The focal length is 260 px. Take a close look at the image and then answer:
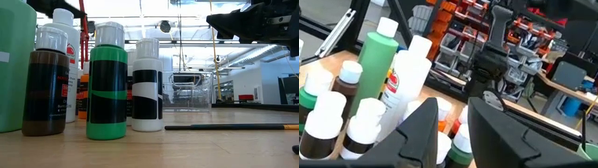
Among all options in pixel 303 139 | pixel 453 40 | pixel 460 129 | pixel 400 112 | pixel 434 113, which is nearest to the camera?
pixel 434 113

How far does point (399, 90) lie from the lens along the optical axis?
13.73 inches

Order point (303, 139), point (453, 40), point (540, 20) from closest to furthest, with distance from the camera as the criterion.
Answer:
point (303, 139)
point (540, 20)
point (453, 40)

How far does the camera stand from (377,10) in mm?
4428

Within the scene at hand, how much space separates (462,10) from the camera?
2300 mm

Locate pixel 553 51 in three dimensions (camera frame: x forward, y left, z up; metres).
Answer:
(2.270, -0.893, 0.283)

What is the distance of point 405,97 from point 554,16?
276 millimetres

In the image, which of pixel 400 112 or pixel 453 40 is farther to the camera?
pixel 453 40

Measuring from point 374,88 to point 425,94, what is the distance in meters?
0.240

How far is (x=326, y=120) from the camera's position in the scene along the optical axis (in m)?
0.239

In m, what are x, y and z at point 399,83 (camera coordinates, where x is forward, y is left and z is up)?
(0.347, 0.067, 0.001)

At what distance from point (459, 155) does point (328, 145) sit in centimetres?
14.4

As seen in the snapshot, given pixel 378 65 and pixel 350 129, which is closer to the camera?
pixel 350 129

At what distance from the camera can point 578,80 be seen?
2161mm

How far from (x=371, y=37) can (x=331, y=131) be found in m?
0.164

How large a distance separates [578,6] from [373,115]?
338mm

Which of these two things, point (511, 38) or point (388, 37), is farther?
point (511, 38)

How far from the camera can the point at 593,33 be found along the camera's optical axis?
4416mm

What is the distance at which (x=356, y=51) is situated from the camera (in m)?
0.656

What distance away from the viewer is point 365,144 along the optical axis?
0.868ft

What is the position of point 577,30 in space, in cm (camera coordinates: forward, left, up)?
(440.2, -214.1, 90.4)

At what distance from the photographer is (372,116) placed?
0.851 feet

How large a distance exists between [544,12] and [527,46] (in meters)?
1.822
